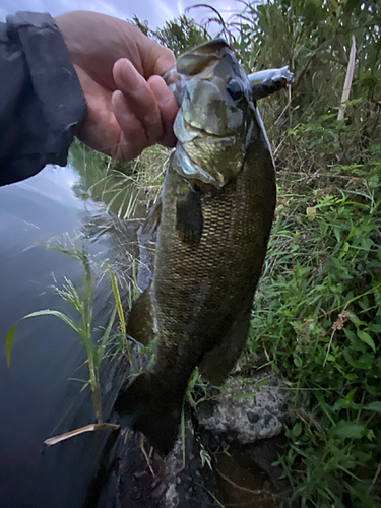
A straight line from point (115, 27) to the fish @ (202, 237) would be 21 cm long.
distance from point (175, 244) to point (36, 152) is roughly 14 cm
The camera sees the fish @ (202, 237) at a depth of 28 cm.
